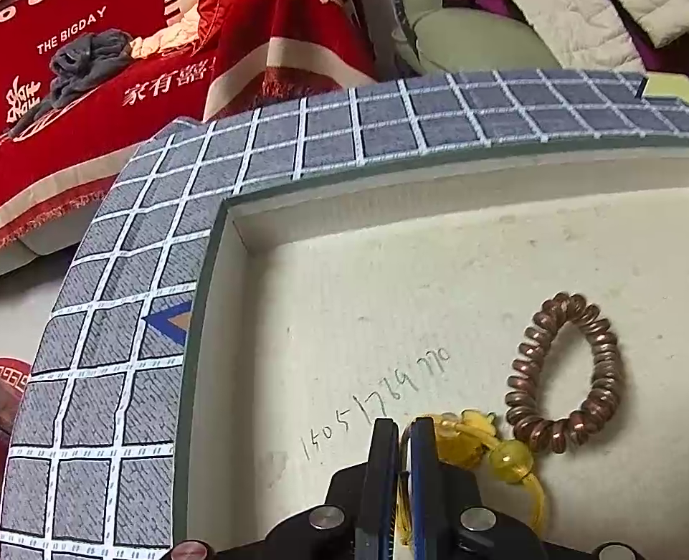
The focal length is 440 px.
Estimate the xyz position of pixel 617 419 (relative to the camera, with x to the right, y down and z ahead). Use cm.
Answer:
(9.3, 4.7, 12.6)

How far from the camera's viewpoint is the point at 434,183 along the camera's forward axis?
0.202 metres

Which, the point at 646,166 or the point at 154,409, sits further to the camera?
the point at 646,166

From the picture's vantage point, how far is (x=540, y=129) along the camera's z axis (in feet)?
0.859

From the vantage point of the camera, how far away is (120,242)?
0.843 feet

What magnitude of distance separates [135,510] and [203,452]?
0.051 metres

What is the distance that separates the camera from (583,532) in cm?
10.4

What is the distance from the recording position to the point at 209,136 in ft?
1.094

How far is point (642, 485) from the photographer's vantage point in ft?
0.354

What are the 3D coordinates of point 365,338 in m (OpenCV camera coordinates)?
(0.008, 0.023, 0.172)

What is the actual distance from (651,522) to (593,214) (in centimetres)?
15.0

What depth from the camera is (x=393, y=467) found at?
0.094m

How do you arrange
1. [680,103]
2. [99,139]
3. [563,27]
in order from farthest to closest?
[99,139], [563,27], [680,103]

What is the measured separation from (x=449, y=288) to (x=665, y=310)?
0.313ft

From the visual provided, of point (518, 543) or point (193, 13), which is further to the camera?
point (193, 13)

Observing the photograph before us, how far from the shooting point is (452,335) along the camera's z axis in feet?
0.540

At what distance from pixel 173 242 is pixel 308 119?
142mm

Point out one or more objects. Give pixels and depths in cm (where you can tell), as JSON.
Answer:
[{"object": "yellow bead string", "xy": [492, 452]}, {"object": "brown coil band", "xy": [564, 369]}, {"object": "cream tray", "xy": [331, 272], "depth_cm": 20.0}, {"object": "red sofa cover", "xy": [130, 29], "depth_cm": 112.0}]
